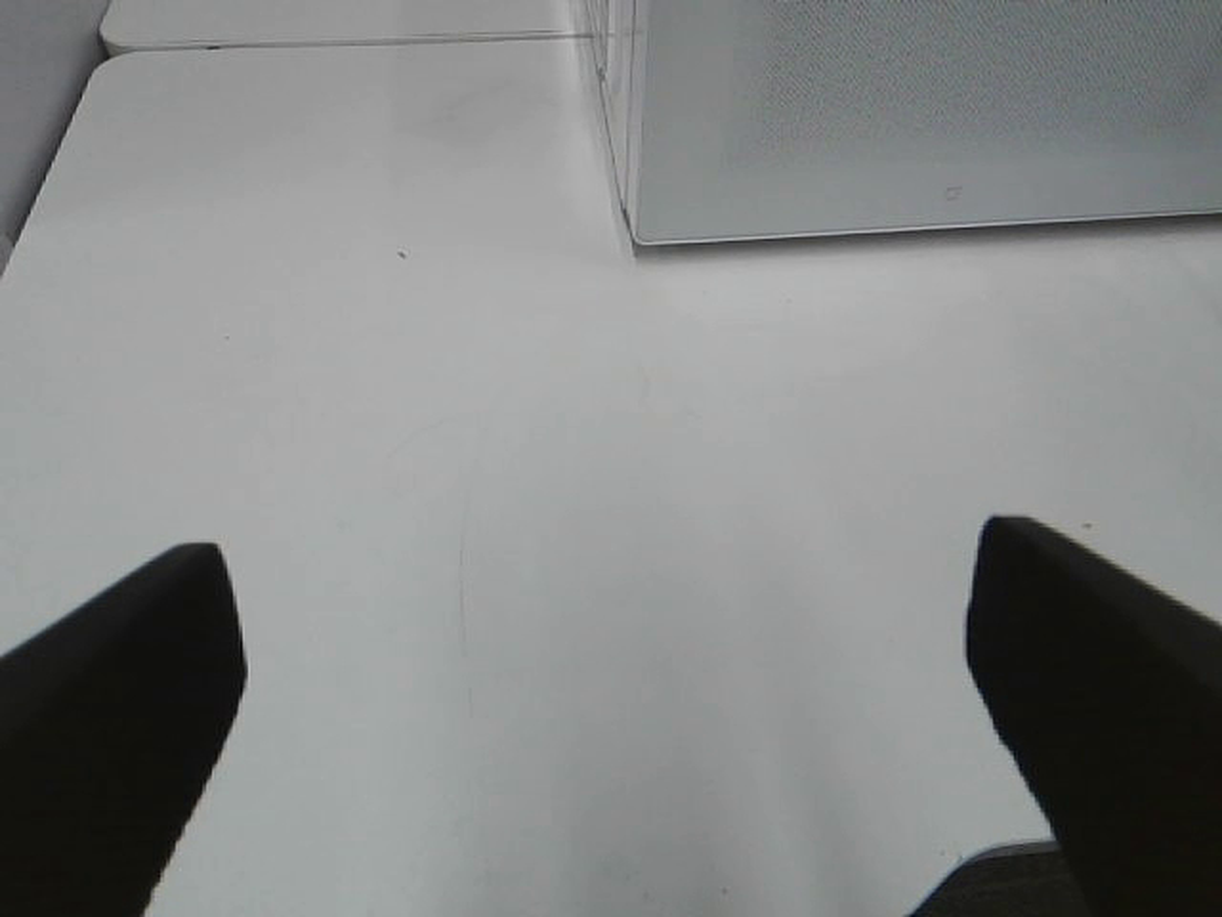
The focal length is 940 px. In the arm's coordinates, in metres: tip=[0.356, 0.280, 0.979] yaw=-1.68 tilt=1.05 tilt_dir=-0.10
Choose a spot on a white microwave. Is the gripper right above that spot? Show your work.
White microwave: at (766, 119)
Going straight down, the gripper lands: below the image
Offset right in the image: about 0.081 m
Offset up in the image: about 0.357 m
Image right, in the arm's axes = (cos(yaw), sin(yaw)) = (cos(-1.68), sin(-1.68)) = (-0.109, -0.994)
Image up, in the arm's axes = (-sin(yaw), cos(yaw)) = (0.994, -0.109)
Move = offset right * image right + offset up * image up = 0.081 * (-0.109, -0.994) + 0.357 * (0.994, -0.109) = (0.346, -0.119) m
New position = tip + move = (0.356, 0.280) + (0.346, -0.119) = (0.702, 0.161) m
Length of the move = sqrt(0.346^2 + (-0.119)^2) = 0.366 m
Lined up (within 0.02 m)? 0.366 >= 0.02, so no
